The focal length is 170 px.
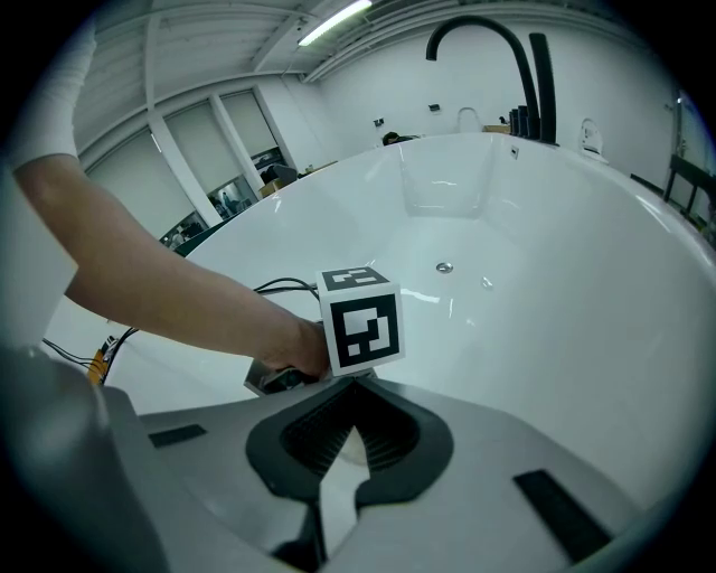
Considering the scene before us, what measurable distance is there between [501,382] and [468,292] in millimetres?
296

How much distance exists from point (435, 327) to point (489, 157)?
0.93 m

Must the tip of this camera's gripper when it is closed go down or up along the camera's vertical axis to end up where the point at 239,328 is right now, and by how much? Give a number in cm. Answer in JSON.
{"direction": "up", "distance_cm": 2.4}

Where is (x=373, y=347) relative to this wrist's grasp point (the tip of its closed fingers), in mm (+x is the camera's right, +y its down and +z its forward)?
(20, -9, 30)

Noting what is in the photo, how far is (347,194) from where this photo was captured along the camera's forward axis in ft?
2.15

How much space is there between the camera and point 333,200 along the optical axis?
2.019 feet

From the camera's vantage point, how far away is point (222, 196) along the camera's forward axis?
198.1 cm

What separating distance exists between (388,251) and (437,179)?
1.790ft

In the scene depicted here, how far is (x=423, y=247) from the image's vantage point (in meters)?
0.74

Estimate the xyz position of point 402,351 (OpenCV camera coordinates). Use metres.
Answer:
(0.040, 0.052, 0.144)

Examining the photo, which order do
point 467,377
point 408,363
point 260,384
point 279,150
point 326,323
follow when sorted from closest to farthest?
point 326,323 < point 260,384 < point 467,377 < point 408,363 < point 279,150

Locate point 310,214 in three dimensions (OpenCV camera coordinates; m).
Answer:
(-0.166, -0.283, 0.555)

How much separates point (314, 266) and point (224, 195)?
9.096 feet

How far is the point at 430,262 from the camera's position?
0.66 m

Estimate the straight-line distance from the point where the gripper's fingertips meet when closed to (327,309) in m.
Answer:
0.05

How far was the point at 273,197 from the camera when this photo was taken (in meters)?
0.45

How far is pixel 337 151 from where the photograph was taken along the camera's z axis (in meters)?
2.93

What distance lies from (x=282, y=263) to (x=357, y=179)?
0.52 meters

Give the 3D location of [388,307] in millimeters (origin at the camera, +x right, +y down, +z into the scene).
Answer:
(26, 11, 138)

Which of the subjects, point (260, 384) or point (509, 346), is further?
point (509, 346)

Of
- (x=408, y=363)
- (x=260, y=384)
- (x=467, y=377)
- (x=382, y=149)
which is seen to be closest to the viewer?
(x=260, y=384)

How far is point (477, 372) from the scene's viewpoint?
34.4cm

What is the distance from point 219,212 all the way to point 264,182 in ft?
2.87

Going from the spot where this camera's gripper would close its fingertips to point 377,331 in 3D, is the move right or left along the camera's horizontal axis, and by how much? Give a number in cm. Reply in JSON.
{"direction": "right", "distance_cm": 2.4}

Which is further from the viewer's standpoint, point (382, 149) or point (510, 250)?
point (382, 149)

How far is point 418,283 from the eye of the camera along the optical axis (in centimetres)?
60.7

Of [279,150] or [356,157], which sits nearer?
[356,157]
